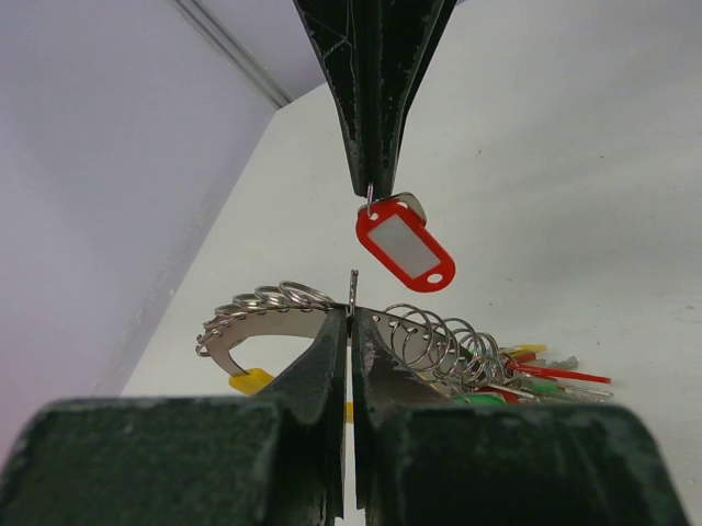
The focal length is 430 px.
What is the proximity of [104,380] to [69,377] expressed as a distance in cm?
4.3

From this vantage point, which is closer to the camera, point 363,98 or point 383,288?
point 363,98

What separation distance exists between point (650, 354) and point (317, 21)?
0.216m

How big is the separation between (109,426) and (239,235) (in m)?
0.608

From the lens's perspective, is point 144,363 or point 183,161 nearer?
point 144,363

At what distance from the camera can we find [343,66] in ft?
0.350

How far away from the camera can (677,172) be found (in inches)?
9.94

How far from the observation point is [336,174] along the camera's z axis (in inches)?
20.91

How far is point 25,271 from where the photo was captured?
1.771ft

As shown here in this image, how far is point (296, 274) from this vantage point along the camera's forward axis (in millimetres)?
460

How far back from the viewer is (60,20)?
605 millimetres

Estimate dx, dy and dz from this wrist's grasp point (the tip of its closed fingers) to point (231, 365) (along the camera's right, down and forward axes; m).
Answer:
(-0.048, 0.022, 0.022)

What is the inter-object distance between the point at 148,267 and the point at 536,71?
586 millimetres

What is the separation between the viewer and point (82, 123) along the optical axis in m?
0.610

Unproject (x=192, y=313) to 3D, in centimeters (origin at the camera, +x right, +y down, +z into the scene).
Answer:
(-22.2, 7.0, 57.5)

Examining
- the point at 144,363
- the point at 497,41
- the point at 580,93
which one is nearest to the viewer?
the point at 580,93

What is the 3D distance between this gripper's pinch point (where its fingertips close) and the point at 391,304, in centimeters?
19.9

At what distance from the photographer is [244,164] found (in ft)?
2.586

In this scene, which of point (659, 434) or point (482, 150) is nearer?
point (659, 434)

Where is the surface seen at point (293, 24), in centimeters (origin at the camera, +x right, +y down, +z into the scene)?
(-11.2, -41.4, 74.0)

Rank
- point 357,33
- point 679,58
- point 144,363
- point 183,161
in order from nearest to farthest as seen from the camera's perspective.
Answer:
point 357,33, point 679,58, point 144,363, point 183,161

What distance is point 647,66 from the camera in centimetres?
31.1

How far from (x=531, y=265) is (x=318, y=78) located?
0.677 meters

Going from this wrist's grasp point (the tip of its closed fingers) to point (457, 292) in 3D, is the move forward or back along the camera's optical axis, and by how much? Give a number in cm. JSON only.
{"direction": "forward", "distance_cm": 15.9}

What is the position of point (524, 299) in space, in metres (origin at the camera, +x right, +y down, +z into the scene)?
(0.106, 0.024, 0.271)

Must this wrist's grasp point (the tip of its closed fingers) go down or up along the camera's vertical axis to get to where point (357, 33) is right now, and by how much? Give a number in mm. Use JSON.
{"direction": "up", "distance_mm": 73}

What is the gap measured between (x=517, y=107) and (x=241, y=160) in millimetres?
548
